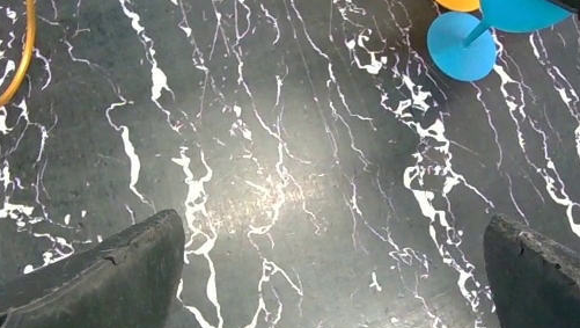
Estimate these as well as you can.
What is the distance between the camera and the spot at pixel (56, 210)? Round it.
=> I'd say 39 cm.
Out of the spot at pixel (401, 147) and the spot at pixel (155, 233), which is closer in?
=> The spot at pixel (155, 233), by the look of it.
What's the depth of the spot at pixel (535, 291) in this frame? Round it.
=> Looks like 10 cm.
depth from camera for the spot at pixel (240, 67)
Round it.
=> Its depth is about 44 cm.
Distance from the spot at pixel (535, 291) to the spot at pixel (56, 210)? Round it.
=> Roughly 37 cm.
